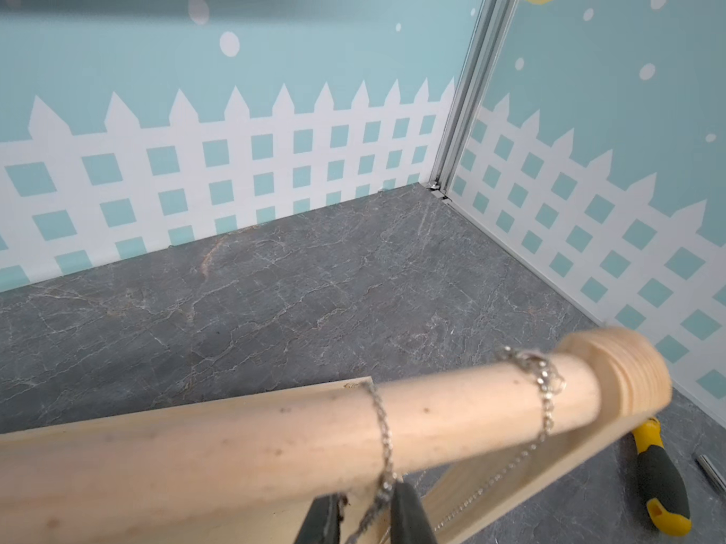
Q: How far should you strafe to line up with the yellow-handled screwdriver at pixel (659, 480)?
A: Right: 10.7 in.
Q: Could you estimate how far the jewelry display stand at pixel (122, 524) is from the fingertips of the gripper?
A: About 2.3 in.
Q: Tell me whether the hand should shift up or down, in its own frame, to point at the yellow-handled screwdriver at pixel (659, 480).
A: Down.
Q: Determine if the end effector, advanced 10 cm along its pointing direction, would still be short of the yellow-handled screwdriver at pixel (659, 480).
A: Yes.
